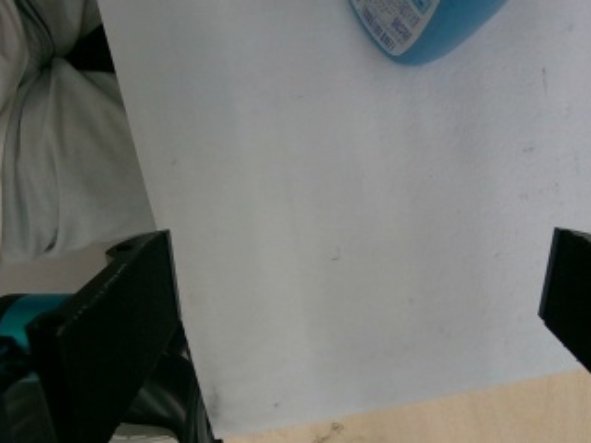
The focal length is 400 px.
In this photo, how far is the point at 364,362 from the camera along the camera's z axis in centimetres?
24.9

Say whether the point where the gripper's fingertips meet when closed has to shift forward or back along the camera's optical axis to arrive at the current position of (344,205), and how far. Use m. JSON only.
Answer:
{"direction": "forward", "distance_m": 0.124}

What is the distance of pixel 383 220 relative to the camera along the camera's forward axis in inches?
9.29

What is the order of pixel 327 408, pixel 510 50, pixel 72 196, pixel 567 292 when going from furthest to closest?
pixel 72 196, pixel 327 408, pixel 510 50, pixel 567 292

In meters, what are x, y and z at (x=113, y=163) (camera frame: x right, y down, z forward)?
(-0.153, -0.049, 0.345)

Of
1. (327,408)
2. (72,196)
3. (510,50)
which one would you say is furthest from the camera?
(72,196)

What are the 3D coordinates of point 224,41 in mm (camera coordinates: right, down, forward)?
(-39, -100, 225)

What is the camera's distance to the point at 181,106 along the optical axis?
0.757 feet

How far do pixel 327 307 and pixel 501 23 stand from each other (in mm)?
192

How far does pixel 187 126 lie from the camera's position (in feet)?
0.76

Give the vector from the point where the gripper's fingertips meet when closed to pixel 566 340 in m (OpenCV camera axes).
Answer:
(0.047, 0.021, -0.024)

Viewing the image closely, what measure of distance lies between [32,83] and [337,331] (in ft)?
1.13

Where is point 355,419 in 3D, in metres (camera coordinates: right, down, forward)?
(0.040, 0.131, 0.262)

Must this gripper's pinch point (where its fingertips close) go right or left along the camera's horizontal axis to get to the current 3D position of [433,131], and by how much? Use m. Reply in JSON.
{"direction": "right", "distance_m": 0.065}

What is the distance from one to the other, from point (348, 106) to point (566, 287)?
0.539 feet

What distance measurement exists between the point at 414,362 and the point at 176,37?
238 mm

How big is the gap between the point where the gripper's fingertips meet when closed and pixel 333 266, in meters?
0.13

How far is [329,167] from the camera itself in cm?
23.3

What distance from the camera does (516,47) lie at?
22.0cm

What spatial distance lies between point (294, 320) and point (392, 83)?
0.15 metres

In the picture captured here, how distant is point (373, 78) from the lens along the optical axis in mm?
225

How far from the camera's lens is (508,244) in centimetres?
23.6

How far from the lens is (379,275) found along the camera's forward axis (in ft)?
0.79

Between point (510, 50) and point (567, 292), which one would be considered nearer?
point (567, 292)

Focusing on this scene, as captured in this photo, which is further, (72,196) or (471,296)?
(72,196)

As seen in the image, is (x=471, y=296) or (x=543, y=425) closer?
(x=471, y=296)

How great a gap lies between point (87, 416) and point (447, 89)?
22.6cm
